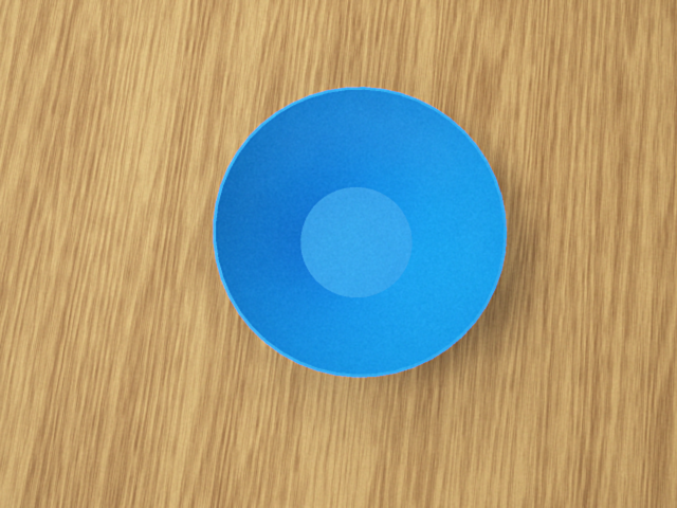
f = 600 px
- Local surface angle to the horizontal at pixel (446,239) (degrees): 49 degrees
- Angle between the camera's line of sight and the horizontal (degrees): 83 degrees
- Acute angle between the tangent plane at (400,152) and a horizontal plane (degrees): 50 degrees
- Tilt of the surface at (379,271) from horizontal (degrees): 0 degrees
